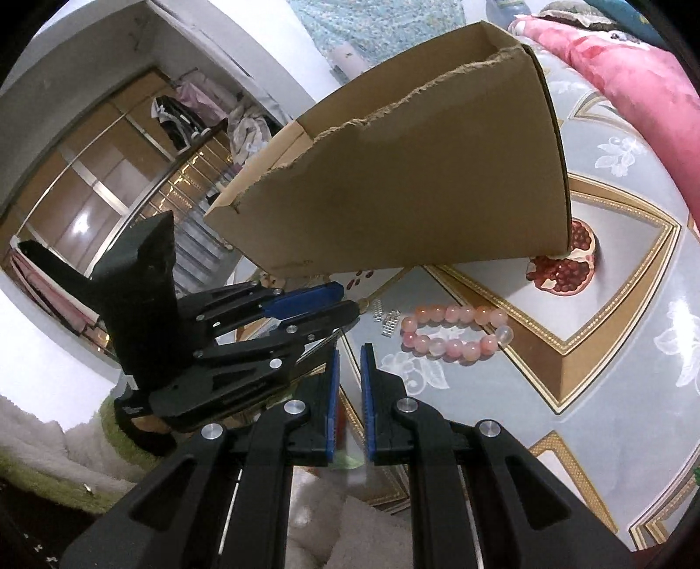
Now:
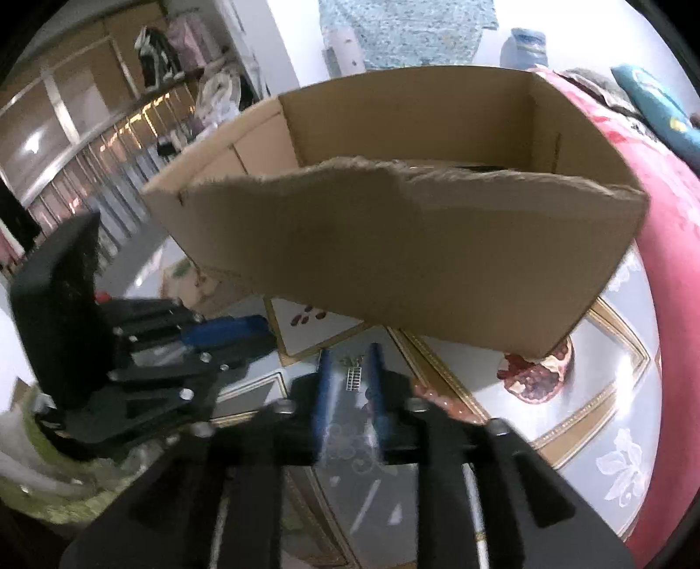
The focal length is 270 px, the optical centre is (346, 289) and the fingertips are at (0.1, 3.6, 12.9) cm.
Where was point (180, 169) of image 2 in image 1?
[230, 193]
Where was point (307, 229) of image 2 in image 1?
[327, 192]
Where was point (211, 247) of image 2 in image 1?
[270, 243]
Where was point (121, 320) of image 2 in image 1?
[203, 308]
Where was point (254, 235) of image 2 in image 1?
[296, 215]
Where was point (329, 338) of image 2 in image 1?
[377, 289]
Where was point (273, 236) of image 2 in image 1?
[308, 209]
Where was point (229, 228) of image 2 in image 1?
[277, 217]
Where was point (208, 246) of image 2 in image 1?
[268, 243]
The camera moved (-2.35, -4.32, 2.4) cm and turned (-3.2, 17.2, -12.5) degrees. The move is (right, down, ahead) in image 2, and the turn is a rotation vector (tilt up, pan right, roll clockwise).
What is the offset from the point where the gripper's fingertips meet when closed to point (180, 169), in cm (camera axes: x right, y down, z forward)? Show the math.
In image 1: (230, 193)
Lens distortion: too large to triangulate
Depth ≈ 18.3 cm
Right of the camera ≈ -14.4 cm
Down from the camera ≈ -10.3 cm
Offset = (right, down, depth) - fingertips = (-14.4, -10.3, 18.3) - (0.1, 3.6, 12.9) = (-14.5, -13.9, 5.4) cm
Is that point where the fingertips would close? no
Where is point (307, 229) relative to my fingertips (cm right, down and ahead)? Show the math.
In image 1: (327, 192)
Lens distortion: small
Without the rotation = (327, 192) rotated by (3.2, -17.2, 12.5) degrees = (266, 157)
Parallax in y = 157 - 229 = -72 px
Pixels from centre = 157 - 289 = -132 px
Depth = (focal length × move down - pixels from centre × move ahead) / parallax = (270 × (-4.32) - (-132) × 2.4) / (-72) = (-1166.4 - (-316.8)) / (-72) = -849.6 / (-72) = 11.8 cm
Right of the camera = (x - centre x) × depth / focal length = (307 - 346) × 11.8 / 270 = -1.7 cm
Down from the camera = (y - centre y) × depth / focal length = (229 - 289) × 11.8 / 270 = -2.6 cm
Offset = (right, down, depth) - fingertips = (-1.7, -2.6, 11.8) - (0.1, 3.6, 12.9) = (-1.8, -6.2, -1.1) cm
Is that point where the fingertips would close? no
